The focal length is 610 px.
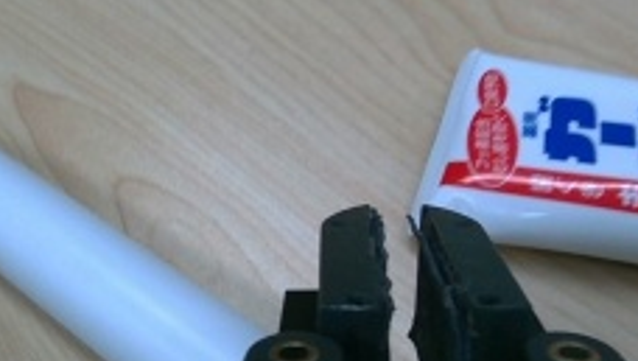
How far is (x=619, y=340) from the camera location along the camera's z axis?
0.447ft

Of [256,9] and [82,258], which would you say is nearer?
[82,258]

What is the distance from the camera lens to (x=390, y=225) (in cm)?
16.0

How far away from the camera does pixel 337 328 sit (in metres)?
0.074

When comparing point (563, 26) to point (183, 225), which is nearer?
point (183, 225)

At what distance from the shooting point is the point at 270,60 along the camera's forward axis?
197 mm

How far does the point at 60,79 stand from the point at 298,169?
3.48 inches

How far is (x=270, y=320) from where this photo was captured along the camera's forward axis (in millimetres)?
148

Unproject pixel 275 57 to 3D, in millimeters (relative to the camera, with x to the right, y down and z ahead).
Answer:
(-14, -39, 197)

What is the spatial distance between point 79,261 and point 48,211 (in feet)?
0.061

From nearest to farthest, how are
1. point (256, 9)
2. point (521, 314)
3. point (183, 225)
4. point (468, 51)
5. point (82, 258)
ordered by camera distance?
1. point (521, 314)
2. point (82, 258)
3. point (183, 225)
4. point (468, 51)
5. point (256, 9)

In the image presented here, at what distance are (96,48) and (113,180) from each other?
0.183 ft

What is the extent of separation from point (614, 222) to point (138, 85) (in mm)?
144

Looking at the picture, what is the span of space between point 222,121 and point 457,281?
0.119m

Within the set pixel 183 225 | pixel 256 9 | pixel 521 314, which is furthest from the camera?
pixel 256 9

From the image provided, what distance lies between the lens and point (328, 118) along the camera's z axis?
0.595ft

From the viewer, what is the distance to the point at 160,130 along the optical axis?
0.186m

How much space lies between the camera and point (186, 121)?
7.35 inches

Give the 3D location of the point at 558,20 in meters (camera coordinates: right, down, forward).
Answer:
(0.076, -0.051, 0.193)

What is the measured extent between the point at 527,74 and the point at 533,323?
0.337 ft

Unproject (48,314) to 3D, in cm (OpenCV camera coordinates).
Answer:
(-6.9, 3.4, 15.6)

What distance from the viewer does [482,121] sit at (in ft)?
0.511

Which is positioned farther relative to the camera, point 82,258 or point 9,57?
point 9,57
